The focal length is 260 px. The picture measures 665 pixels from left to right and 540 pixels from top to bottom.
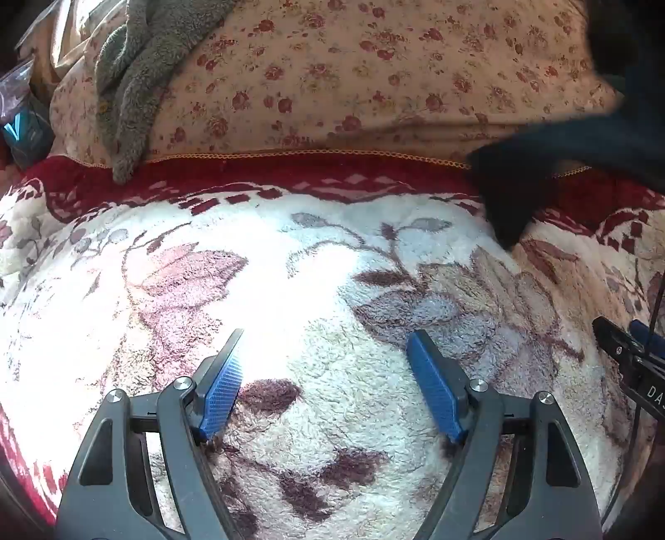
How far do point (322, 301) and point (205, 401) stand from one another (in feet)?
0.266

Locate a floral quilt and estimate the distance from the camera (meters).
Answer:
(353, 83), 0.265 meters

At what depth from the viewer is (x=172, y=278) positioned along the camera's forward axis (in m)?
0.145

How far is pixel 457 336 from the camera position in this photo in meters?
0.109

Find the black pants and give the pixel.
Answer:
[582,137]

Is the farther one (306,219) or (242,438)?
(306,219)

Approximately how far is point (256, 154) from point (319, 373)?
308mm

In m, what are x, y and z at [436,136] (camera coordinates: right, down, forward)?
(0.140, -0.177, 0.279)

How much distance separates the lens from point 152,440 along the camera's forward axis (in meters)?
0.074

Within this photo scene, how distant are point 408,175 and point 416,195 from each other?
5.9cm

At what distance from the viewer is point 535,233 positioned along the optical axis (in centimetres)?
18.4

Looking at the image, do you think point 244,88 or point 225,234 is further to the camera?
point 244,88

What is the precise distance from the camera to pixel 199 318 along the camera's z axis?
0.125 meters

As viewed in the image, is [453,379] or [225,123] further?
[225,123]

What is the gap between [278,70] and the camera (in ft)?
0.874

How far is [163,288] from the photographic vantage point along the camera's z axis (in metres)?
0.139

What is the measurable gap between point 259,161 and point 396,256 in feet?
0.783

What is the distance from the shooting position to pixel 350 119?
0.923ft

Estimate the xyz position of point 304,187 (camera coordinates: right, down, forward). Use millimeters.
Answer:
(-25, -83, 240)

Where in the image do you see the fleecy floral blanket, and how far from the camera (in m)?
[316,291], 0.140 m
